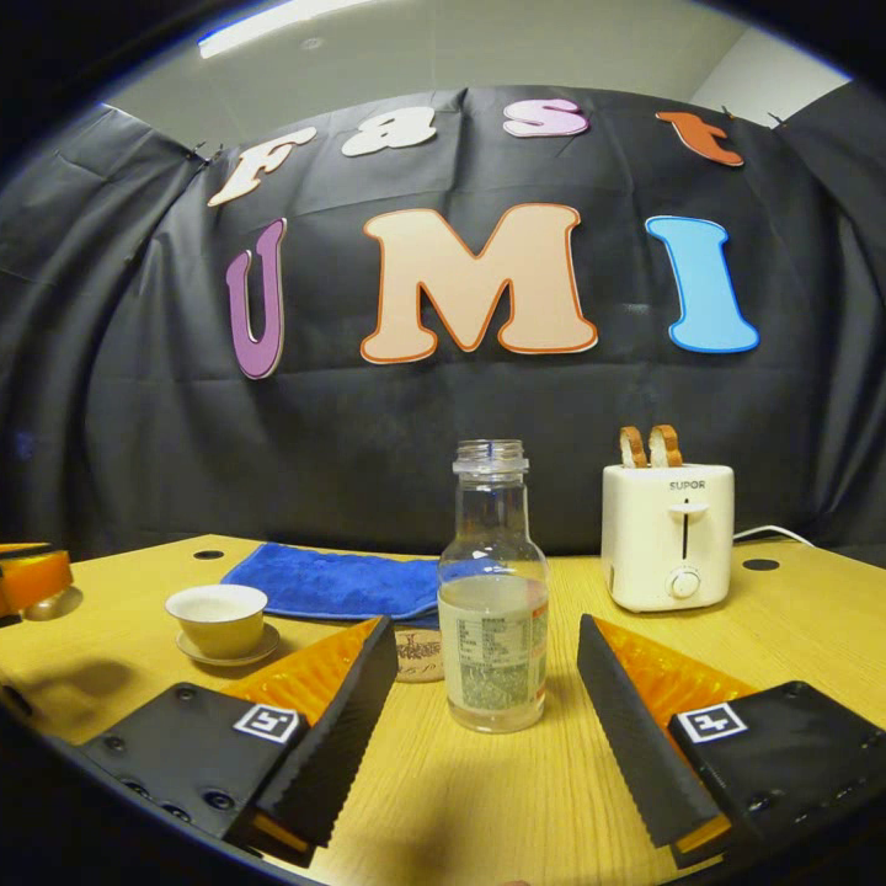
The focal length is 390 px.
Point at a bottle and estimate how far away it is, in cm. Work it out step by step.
Location: (491, 561)
Opposite edges: (438, 585), (548, 585)
Size in pixels = 548 − 438 = 110 px
Real size ≈ 5.7 cm
Distance = focal length × real size / size in pixels = 390 × 5.7 / 110 = 20.2 cm
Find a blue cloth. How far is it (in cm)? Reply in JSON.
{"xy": [323, 586], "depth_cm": 39.1}
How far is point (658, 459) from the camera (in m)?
0.480
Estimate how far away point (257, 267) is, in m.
0.555
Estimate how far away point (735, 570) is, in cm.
47.2
